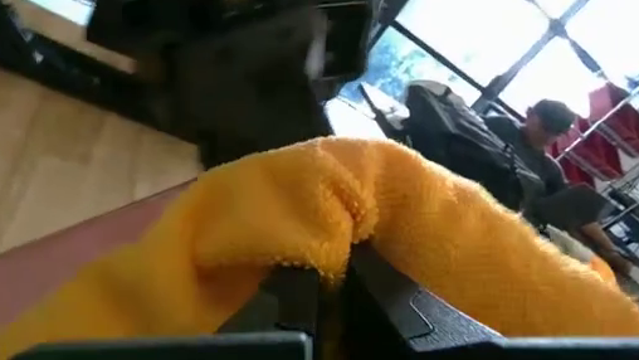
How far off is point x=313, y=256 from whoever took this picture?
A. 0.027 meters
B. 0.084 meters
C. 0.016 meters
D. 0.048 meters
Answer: B.
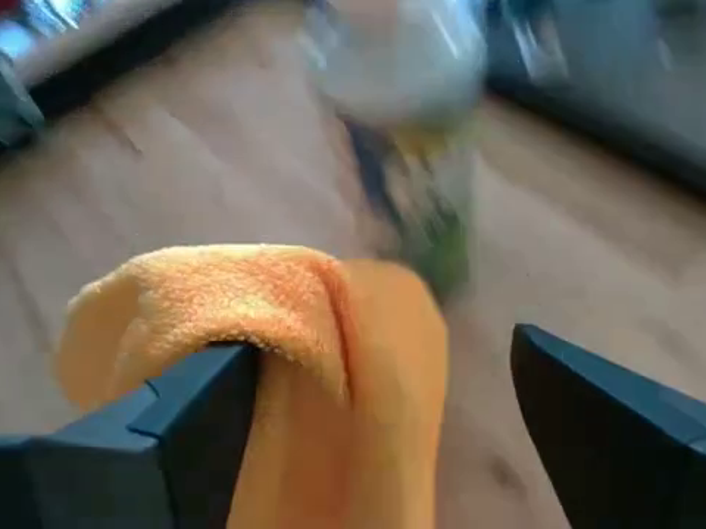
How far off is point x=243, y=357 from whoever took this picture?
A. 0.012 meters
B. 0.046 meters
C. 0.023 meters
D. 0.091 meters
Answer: D.
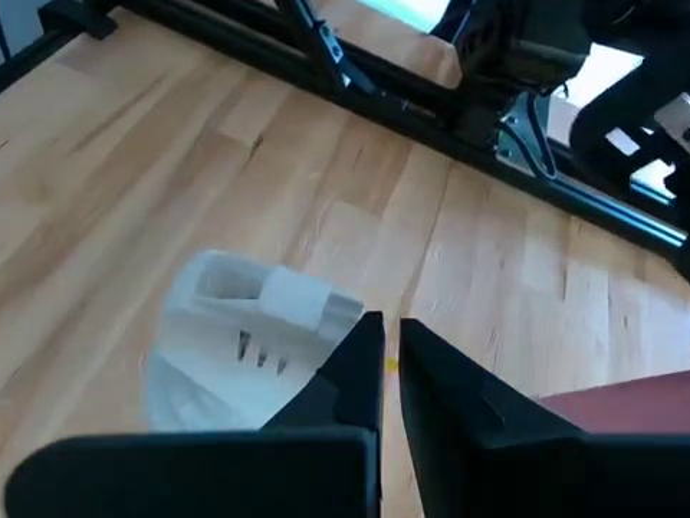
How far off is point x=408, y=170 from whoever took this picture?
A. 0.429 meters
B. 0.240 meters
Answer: A.
